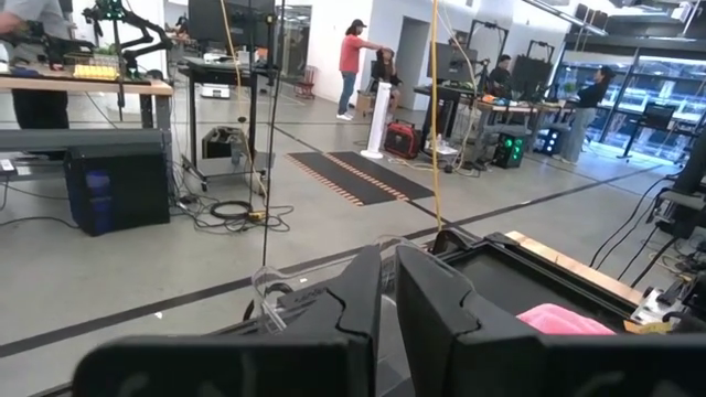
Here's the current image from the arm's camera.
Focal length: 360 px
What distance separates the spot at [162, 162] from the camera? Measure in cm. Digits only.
211.7
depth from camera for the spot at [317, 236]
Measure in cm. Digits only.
247.0
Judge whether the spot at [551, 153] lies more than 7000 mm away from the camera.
No
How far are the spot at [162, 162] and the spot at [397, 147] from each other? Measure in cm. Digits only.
320.9
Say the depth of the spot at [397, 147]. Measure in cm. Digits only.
478.6
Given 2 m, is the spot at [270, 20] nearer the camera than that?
No
